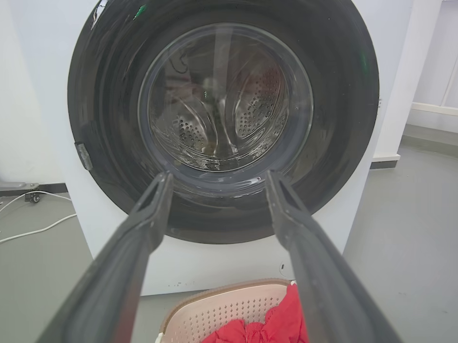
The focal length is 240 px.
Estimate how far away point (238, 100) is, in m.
0.45
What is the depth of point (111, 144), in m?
0.39
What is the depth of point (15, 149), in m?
0.97
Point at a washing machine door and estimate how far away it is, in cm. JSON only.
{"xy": [110, 118], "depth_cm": 37.4}
